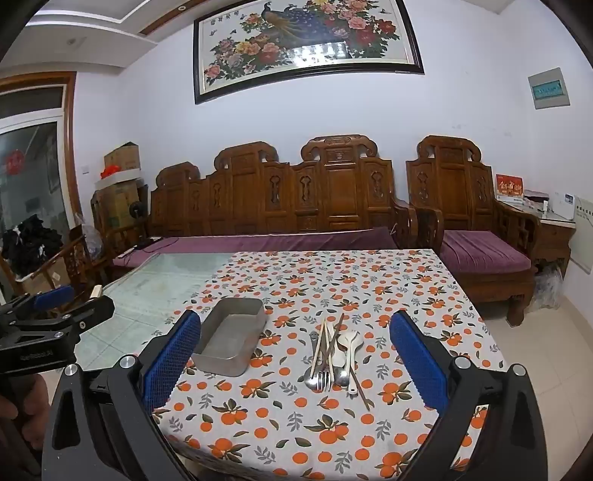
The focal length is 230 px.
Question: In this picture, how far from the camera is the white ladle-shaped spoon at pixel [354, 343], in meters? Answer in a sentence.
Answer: The camera sees the white ladle-shaped spoon at pixel [354, 343] at a depth of 0.423 m.

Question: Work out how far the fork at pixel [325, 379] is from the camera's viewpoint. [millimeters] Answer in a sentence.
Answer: In this image, the depth of the fork at pixel [325, 379] is roughly 365 mm.

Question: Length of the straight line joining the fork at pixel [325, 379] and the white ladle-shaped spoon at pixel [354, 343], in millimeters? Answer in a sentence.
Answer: The Euclidean distance from the fork at pixel [325, 379] to the white ladle-shaped spoon at pixel [354, 343] measures 97 mm.

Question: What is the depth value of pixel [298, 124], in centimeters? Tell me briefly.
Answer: The distance from the camera to pixel [298, 124] is 151.4 cm.

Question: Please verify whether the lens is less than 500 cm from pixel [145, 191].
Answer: yes

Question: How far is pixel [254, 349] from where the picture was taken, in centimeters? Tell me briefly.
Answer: The camera sees pixel [254, 349] at a depth of 45.6 cm.

